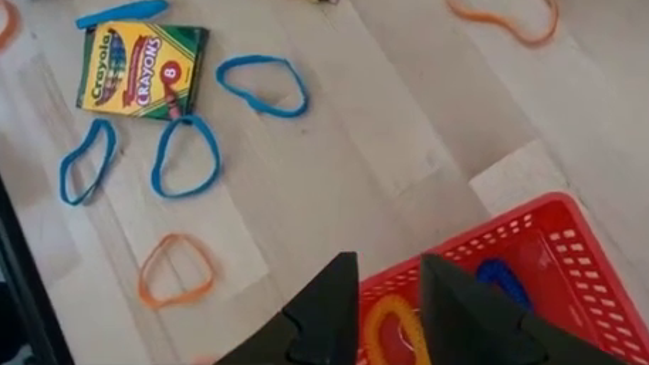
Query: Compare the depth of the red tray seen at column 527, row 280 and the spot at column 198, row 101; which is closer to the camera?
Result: red tray seen at column 527, row 280
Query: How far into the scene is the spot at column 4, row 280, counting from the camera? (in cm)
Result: 39.8
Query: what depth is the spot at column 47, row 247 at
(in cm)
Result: 38.7
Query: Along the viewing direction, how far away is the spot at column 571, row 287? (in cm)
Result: 24.5
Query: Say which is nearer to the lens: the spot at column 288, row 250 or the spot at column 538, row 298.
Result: spot at column 538, row 298
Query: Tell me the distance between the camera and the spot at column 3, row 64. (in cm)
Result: 42.4
